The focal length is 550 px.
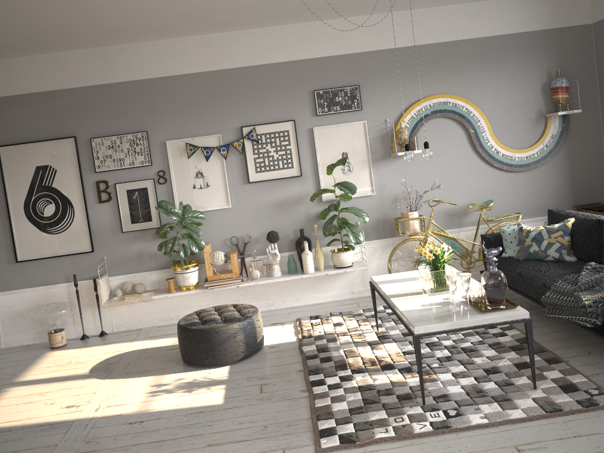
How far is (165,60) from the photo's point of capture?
5684 millimetres

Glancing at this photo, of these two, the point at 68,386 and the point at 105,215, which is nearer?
the point at 68,386

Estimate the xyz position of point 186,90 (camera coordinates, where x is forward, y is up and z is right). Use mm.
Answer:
(5734, 1438, -1215)

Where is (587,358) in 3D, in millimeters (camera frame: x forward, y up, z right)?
(3846, -896, 1945)

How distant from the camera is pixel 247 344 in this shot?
15.1 ft

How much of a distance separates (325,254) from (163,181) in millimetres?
1900

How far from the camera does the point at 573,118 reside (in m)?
6.02

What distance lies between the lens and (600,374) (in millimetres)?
3592

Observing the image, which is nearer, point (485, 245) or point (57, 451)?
point (57, 451)

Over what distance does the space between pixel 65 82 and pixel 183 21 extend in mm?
1548

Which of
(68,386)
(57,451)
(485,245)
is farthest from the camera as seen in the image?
(485,245)

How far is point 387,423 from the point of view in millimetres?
3264

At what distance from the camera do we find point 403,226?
230 inches

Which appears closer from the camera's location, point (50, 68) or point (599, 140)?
point (50, 68)

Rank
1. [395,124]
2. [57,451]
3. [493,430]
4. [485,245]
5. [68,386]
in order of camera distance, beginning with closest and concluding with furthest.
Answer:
[493,430] < [57,451] < [68,386] < [485,245] < [395,124]

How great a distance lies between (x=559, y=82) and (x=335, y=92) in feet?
7.78

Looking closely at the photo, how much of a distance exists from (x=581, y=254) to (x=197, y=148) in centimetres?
378

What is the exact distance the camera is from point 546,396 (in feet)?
11.0

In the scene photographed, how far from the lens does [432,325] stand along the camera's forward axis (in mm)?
3384

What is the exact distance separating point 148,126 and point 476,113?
11.5ft

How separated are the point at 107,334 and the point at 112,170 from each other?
1.73 m

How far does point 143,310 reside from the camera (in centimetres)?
599

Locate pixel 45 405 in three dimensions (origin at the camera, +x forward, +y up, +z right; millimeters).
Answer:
(4247, -1348, -1937)
